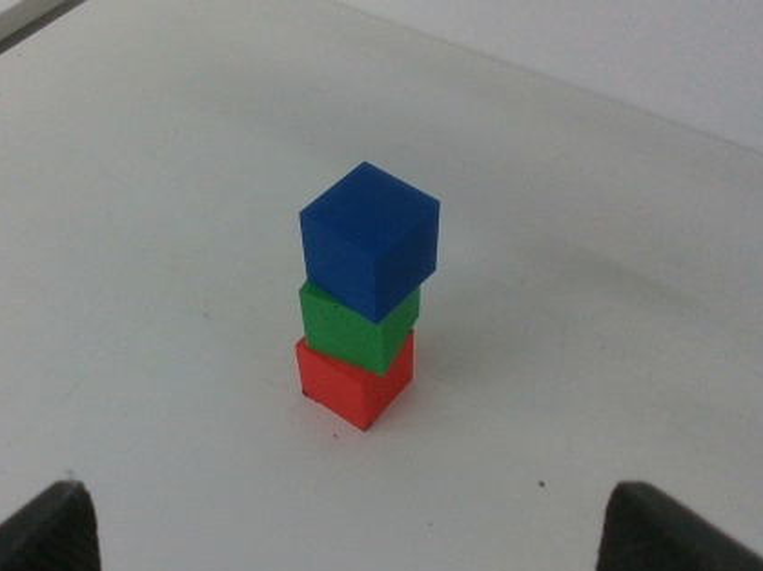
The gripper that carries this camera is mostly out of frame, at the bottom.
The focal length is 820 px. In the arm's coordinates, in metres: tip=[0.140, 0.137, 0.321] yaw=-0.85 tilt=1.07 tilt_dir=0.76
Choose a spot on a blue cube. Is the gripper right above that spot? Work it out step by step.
Blue cube: pixel (370, 230)
Where the gripper would land: below the image
Gap right in the image ≈ 0.014 m
Gap up in the image ≈ 0.235 m
Image right, in the arm's axes = (cos(yaw), sin(yaw)) = (cos(-0.85), sin(-0.85)) = (0.660, -0.751)
Image up, in the arm's axes = (-sin(yaw), cos(yaw)) = (0.751, 0.660)
Move = gap right × image right + gap up × image up = 0.014 × (0.660, -0.751) + 0.235 × (0.751, 0.660) = (0.186, 0.145) m
Target = tip + move = (0.140, 0.137) + (0.186, 0.145) = (0.326, 0.282) m
Length of the move = √(0.186² + 0.145²) = 0.236 m
Lined up (within 0.02 m)? 0.236 ≥ 0.02, so no
